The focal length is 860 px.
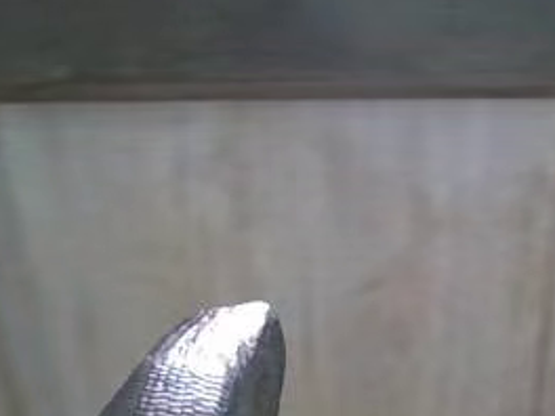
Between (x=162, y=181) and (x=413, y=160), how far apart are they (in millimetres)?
169

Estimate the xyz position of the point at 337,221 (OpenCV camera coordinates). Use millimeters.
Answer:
(42, 10, 593)

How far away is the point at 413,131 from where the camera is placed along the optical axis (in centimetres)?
55.4

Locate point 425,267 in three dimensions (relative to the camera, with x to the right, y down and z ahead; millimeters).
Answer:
(105, 43, 600)

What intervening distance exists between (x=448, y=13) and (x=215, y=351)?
1.482ft

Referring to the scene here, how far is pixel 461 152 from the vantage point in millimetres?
555

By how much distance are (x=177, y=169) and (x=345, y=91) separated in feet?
0.420

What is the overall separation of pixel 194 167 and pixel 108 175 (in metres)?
0.060

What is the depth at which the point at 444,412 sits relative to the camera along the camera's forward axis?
0.661m

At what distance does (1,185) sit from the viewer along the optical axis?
0.615 metres

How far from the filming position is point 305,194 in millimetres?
585

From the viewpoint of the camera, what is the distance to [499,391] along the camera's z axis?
25.35 inches

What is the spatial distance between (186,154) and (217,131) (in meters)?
0.029

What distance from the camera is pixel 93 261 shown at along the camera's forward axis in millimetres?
635

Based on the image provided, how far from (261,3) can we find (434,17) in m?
0.101

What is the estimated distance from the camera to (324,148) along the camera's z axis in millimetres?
567

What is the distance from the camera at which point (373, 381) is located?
2.149ft

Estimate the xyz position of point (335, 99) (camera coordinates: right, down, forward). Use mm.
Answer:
(38, -68, 550)
